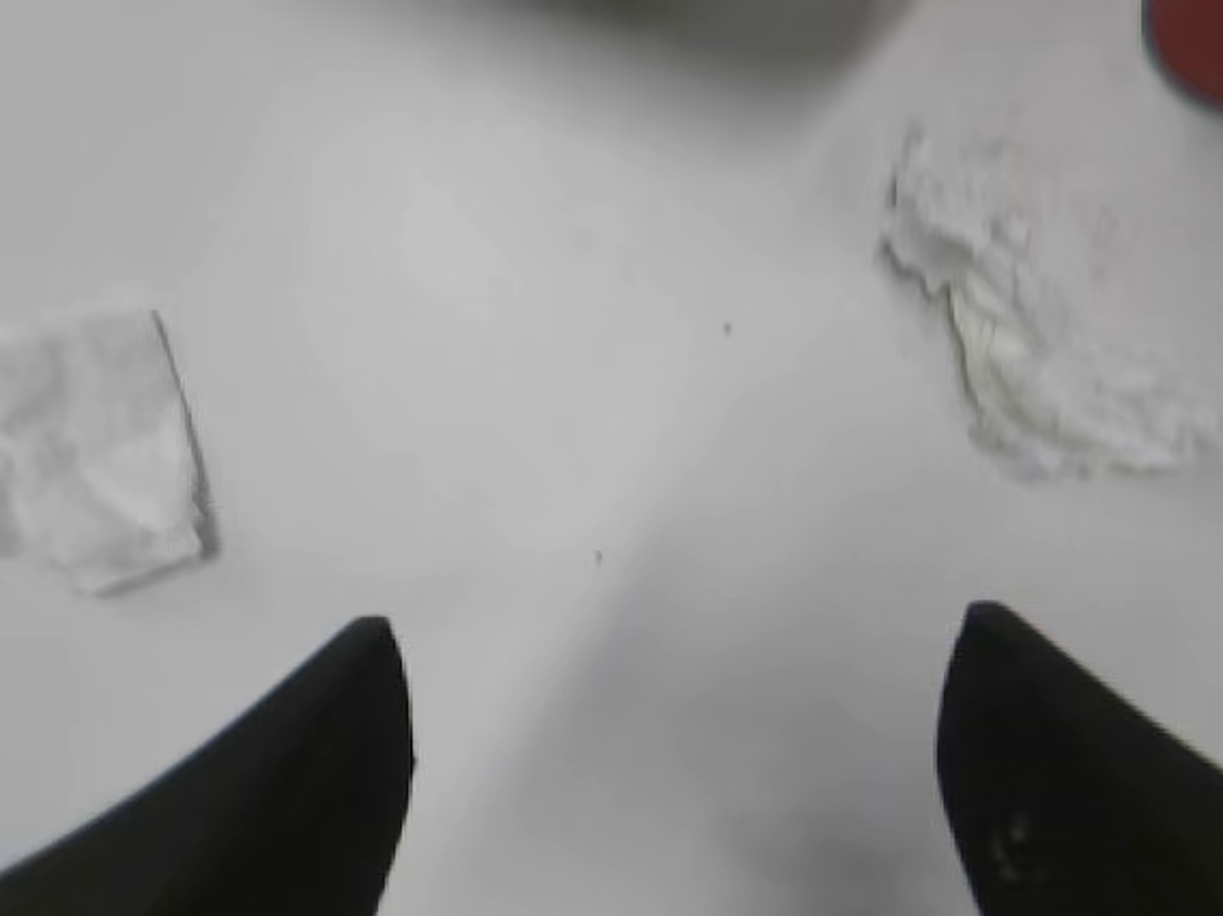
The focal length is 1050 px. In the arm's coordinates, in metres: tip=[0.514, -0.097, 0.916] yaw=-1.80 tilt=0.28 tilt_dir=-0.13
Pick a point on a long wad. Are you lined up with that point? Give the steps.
Long wad: pixel (1034, 355)
Going straight down, the gripper lands at: (688, 491)
Gap right in the picture: about 0.086 m
Gap up in the picture: about 0.033 m
Picture right, in the arm's axes = (cos(yaw), sin(yaw)) = (cos(-1.80), sin(-1.80)) = (-0.227, -0.974)
Picture up, in the arm's axes = (-sin(yaw), cos(yaw)) = (0.974, -0.227)
Move = gap right * picture right + gap up * picture up = 0.086 * (-0.227, -0.974) + 0.033 * (0.974, -0.227) = (0.013, -0.091) m
Target = tip + move = (0.514, -0.097) + (0.013, -0.091) = (0.527, -0.188) m
Length of the move = sqrt(0.013^2 + (-0.091)^2) = 0.092 m
Lined up (within 0.02 m)? 0.092 >= 0.02, so no
